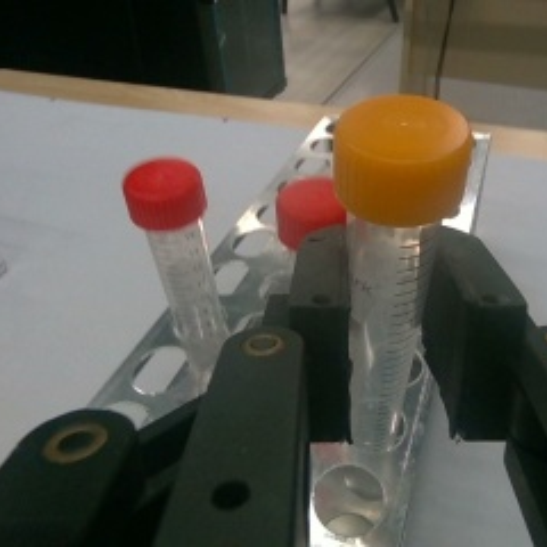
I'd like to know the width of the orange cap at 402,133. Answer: 1.7 centimeters wide.
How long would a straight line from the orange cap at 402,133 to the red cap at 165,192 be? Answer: About 8.6 centimeters apart.
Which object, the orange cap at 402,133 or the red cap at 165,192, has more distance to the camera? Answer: The red cap, I'd say.
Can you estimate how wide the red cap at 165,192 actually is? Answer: roughly 2.0 centimeters
